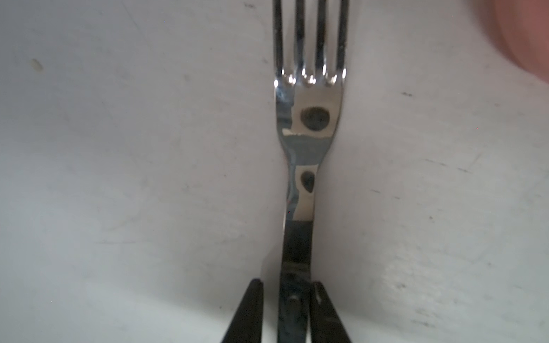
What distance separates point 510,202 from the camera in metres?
0.07

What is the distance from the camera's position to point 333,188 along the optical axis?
84mm

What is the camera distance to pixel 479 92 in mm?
68

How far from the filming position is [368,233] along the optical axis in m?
0.09

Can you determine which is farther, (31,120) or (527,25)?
(31,120)

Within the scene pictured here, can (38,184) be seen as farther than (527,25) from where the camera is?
Yes

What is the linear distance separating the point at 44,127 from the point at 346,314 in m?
0.14

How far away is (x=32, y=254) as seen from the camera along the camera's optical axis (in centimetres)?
11.3

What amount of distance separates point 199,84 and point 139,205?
2.03 inches

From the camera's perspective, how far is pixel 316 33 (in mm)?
72

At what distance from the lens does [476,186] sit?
74mm

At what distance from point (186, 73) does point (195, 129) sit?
1.9 cm

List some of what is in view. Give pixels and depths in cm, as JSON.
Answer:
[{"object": "silver fork", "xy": [307, 114], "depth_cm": 7.7}]

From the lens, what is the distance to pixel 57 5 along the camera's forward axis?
87mm

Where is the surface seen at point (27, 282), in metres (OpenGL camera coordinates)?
(-0.111, -0.047, -0.117)

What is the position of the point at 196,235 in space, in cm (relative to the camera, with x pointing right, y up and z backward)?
(-3.0, -2.3, -9.7)

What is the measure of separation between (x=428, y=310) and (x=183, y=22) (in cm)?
13.0
